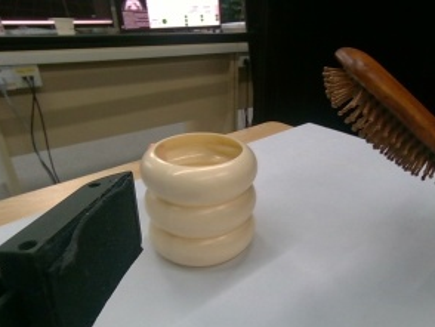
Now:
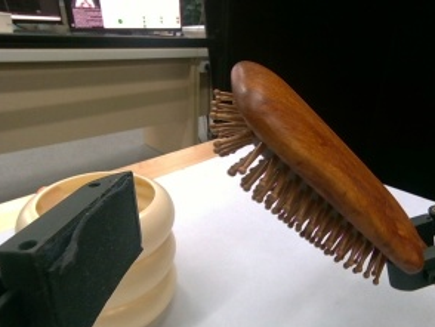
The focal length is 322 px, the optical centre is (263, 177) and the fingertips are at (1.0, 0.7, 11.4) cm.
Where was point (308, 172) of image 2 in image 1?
[391, 102]
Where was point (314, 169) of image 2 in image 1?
[395, 101]
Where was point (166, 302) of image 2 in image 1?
[248, 241]
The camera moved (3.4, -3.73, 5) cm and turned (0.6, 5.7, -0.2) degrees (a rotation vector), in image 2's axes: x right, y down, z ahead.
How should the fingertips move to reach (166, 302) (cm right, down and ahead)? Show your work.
Match in image 1: (248, 241)
Lens distortion: small
With the camera's turn undone = (248, 241) rotated by (-0.6, -5.7, 0.2) degrees = (215, 245)
Parallax in y = 245 - 302 = -57 px
Pixels from centre = 245 - 177 = 68 px
Depth = (focal length * move down - pixels from centre * move ahead) / parallax = (322 * (-3.73) - 68 * 5) / (-57) = (-1201.06 - 340) / (-57) = -1541.06 / (-57) = 27.0 cm
Right of the camera = (x - centre x) * depth / focal length = (166 - 263) * 27.0 / 322 = -8.1 cm
Down from the camera = (y - centre y) * depth / focal length = (302 - 177) * 27.0 / 322 = 10.5 cm
Offset = (right, down, depth) - fingertips = (-8.1, 10.5, 27.0) - (1.0, 0.7, 11.4) = (-9.1, 9.8, 15.6) cm
Between the fingers? no
